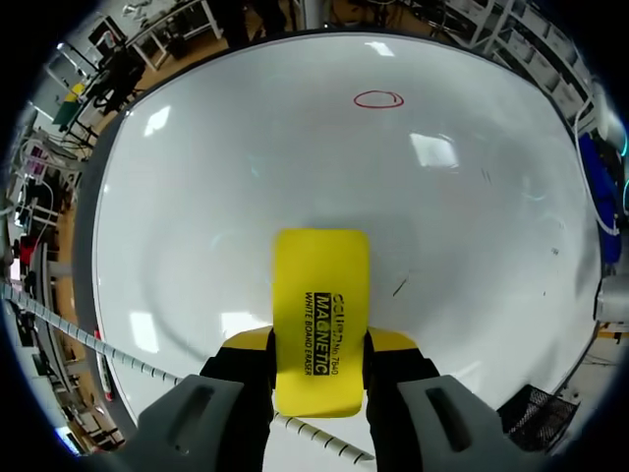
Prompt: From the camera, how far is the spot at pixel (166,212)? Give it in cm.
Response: 14.3 cm

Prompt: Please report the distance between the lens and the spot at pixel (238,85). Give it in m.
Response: 0.162 m

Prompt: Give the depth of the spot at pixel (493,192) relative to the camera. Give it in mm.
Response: 129 mm

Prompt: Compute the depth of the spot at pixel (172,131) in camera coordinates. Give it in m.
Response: 0.159 m

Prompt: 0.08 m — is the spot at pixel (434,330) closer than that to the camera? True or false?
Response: False

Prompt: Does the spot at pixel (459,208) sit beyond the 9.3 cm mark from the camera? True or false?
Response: True

